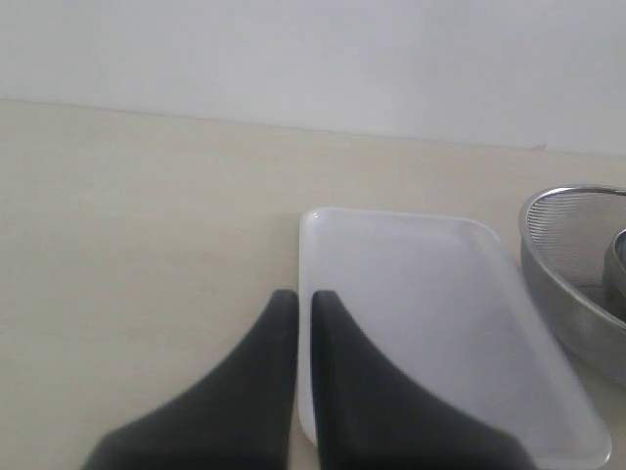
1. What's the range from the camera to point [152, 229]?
42.9 cm
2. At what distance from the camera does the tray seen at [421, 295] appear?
39.9 cm
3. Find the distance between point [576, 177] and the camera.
61.8 cm
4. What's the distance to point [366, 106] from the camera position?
62.8 cm
